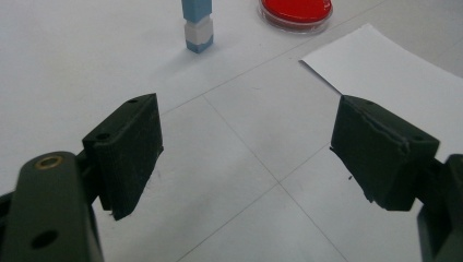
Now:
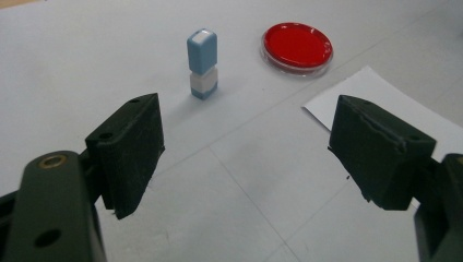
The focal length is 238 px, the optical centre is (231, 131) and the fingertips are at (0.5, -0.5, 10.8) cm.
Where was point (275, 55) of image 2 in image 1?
[272, 10]
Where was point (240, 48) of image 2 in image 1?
[237, 7]
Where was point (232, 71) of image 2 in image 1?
[228, 27]
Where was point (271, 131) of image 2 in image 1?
[267, 82]
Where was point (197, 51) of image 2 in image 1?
[191, 1]
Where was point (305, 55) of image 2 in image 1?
[303, 9]
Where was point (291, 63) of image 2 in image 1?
[289, 19]
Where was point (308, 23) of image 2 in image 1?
out of view
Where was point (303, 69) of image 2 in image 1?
[301, 24]
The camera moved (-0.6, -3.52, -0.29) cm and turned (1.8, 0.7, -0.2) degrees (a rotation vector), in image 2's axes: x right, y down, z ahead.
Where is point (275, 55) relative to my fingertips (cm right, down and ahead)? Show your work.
Match in image 1: (272, 10)
Lens distortion: small
With the camera's turn undone = (272, 10) rotated by (-1.8, -0.7, 0.2) degrees = (269, 20)
Parallax in y = 20 - 55 = -35 px
Pixels from centre = 20 - 131 = -111 px
Depth = (focal length * move down - pixels from centre * move ahead) / parallax = (238 * (-3.52) - (-111) * (-0.29)) / (-35) = (-837.76 - 32.19) / (-35) = -869.95 / (-35) = 24.9 cm
Right of the camera = (x - centre x) * depth / focal length = (275 - 231) * 24.9 / 238 = 4.6 cm
Down from the camera = (y - centre y) * depth / focal length = (55 - 131) * 24.9 / 238 = -8.0 cm
From the fingertips = (right, down, depth) - fingertips = (4.6, -8.0, 24.9) - (0.5, -0.5, 10.8) = (4.1, -7.5, 14.1) cm
Would closing now pinch that exact spot? no
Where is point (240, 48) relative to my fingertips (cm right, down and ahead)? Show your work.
Match in image 1: (237, 7)
Lens distortion: small
With the camera's turn undone = (237, 7) rotated by (-1.8, -0.7, 0.2) degrees = (234, 16)
Parallax in y = 16 - 48 = -32 px
Pixels from centre = 16 - 131 = -115 px
Depth = (focal length * move down - pixels from centre * move ahead) / parallax = (238 * (-3.52) - (-115) * (-0.29)) / (-32) = (-837.76 - 33.35) / (-32) = -871.11 / (-32) = 27.2 cm
Right of the camera = (x - centre x) * depth / focal length = (240 - 231) * 27.2 / 238 = 1.0 cm
Down from the camera = (y - centre y) * depth / focal length = (48 - 131) * 27.2 / 238 = -9.5 cm
From the fingertips = (right, down, depth) - fingertips = (1.0, -9.5, 27.2) - (0.5, -0.5, 10.8) = (0.5, -9.0, 16.4) cm
Would closing now pinch that exact spot? no
